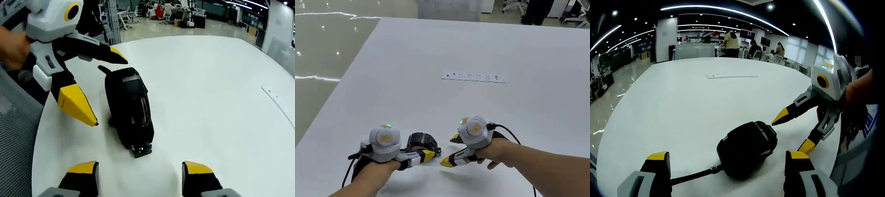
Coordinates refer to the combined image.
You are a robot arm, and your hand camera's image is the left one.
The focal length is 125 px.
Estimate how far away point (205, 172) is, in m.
0.08
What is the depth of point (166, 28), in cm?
346.5
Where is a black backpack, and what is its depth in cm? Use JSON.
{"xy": [131, 107], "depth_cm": 13.2}
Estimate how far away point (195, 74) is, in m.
0.28
